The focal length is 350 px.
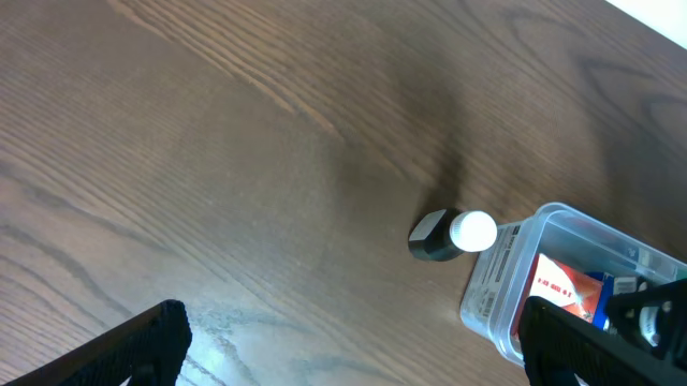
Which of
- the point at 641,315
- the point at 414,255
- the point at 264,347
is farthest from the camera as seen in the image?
the point at 414,255

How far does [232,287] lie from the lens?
1.099ft

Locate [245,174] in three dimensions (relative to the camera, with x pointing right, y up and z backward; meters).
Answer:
(-0.103, 0.020, -0.355)

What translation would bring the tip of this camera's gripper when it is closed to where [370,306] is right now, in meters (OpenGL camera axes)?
(0.025, -0.079, -0.253)

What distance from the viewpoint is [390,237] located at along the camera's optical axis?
1.189 ft

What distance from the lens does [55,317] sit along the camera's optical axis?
1.021 ft

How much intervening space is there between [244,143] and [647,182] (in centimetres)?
47.1

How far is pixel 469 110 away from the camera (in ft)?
1.309

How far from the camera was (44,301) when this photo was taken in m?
0.312

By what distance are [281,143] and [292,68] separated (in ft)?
0.283

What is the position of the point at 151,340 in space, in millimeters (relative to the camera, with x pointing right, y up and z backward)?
(-44, -34, -79)

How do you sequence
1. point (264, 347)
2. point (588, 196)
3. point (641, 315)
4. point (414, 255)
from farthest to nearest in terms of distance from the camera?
point (588, 196) > point (414, 255) > point (264, 347) > point (641, 315)

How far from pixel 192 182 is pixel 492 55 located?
14.53 inches

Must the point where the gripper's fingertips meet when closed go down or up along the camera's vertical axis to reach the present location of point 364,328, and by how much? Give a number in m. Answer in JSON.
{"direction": "down", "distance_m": 0.100}

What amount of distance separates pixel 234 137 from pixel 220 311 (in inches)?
6.79

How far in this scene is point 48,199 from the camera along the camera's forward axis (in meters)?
0.327

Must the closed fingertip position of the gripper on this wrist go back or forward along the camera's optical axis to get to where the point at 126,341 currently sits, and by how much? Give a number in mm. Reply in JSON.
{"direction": "back", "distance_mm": 25}

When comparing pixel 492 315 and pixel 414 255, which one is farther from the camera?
pixel 414 255

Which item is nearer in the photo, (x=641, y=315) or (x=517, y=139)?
(x=641, y=315)

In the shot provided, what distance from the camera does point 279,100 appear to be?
1.222 ft

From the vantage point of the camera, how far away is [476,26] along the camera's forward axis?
16.51 inches

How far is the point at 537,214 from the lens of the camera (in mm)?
286

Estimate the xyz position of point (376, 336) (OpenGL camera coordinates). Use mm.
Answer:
(29, -141, -344)

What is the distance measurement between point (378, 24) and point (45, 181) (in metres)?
0.381

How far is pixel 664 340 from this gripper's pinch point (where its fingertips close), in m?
0.225

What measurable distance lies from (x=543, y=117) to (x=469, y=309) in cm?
24.4
